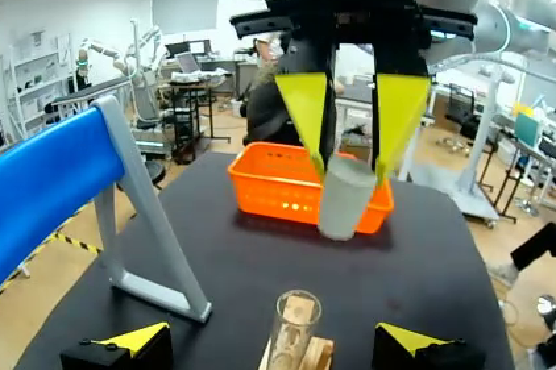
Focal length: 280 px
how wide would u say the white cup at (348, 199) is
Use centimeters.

Around 1.7 centimeters across.

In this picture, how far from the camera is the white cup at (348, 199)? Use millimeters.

It's 92 millimeters away.

